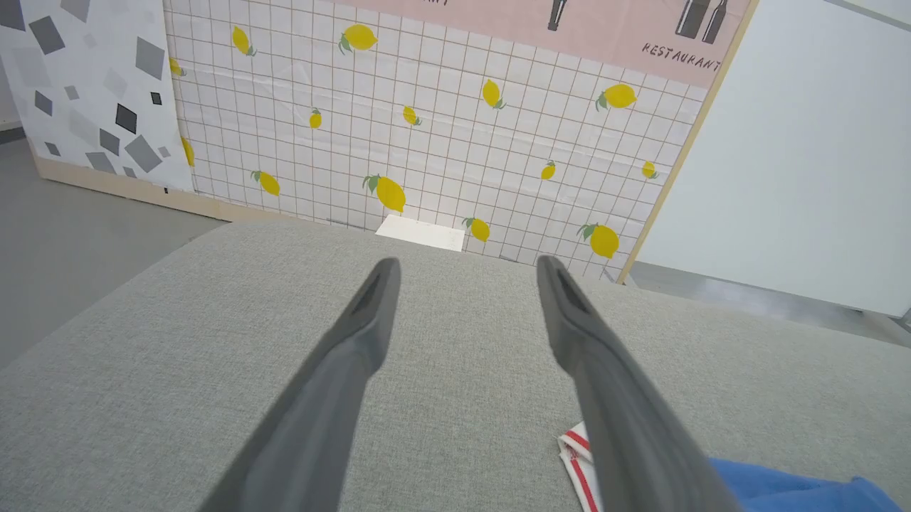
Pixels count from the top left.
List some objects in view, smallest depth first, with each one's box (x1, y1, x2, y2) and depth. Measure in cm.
white red-striped cloth: [558, 422, 603, 512]; 21.9 cm
lemon print backdrop: [165, 0, 737, 280]; 84.3 cm
white board: [376, 215, 465, 252]; 93.8 cm

